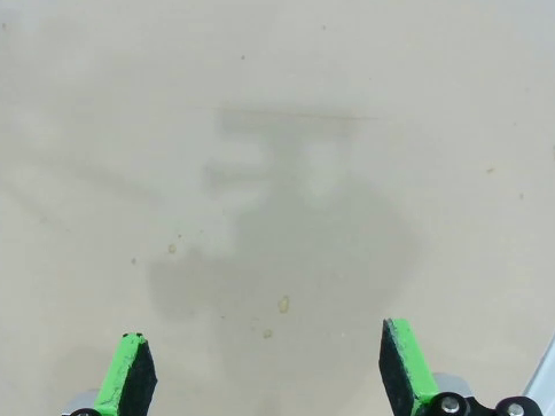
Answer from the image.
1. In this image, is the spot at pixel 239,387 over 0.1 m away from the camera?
yes
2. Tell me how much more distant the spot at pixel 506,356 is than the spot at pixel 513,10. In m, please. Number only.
0.039
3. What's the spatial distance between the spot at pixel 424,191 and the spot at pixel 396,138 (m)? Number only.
0.040
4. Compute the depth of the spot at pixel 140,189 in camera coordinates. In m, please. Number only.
0.243
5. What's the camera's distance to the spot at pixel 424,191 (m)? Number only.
0.260
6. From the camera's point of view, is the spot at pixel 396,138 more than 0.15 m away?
yes
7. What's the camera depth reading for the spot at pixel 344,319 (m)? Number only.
0.267
